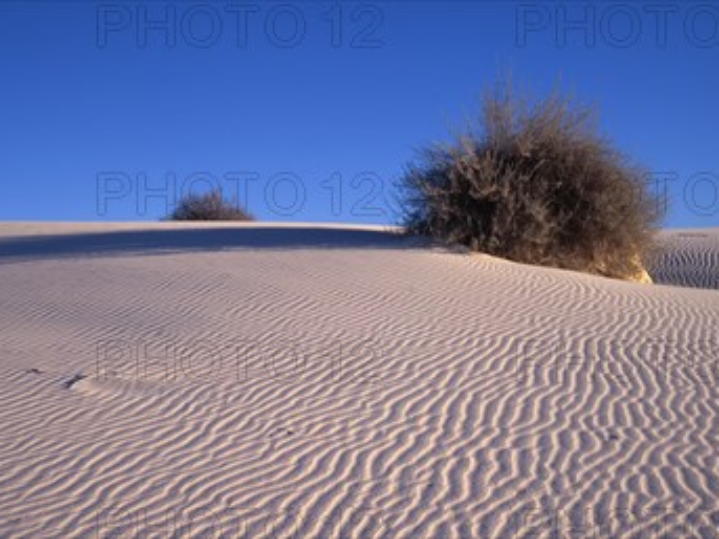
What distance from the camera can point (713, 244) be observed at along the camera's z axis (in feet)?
86.4

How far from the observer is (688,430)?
647 cm

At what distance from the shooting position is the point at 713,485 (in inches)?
217

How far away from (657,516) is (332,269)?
8.20 meters

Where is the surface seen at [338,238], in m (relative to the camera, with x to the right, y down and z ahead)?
(-0.46, -0.67, 16.82)

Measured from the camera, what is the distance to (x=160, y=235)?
61.0 feet

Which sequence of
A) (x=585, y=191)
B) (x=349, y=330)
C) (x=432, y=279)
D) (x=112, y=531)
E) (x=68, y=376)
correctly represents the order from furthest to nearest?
1. (x=585, y=191)
2. (x=432, y=279)
3. (x=349, y=330)
4. (x=68, y=376)
5. (x=112, y=531)

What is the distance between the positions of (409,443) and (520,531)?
55.2 inches

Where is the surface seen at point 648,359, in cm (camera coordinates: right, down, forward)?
(302, 95, 854)

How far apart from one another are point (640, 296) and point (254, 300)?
5.78 m

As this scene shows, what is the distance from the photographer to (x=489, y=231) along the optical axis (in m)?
15.5

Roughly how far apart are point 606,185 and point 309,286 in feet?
24.7

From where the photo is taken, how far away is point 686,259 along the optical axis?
24.5 meters

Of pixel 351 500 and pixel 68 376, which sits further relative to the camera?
pixel 68 376

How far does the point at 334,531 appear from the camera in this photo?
15.6 feet

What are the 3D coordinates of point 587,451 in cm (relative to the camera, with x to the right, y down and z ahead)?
(169, 136, 602)

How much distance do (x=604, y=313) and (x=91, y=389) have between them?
22.2 ft

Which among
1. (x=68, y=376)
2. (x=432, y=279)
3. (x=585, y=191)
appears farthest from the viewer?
(x=585, y=191)

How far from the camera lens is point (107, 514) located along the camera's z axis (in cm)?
484

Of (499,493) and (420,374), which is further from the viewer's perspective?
(420,374)

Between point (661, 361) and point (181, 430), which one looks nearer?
point (181, 430)

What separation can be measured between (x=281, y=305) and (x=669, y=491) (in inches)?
239

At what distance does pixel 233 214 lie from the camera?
3806 centimetres
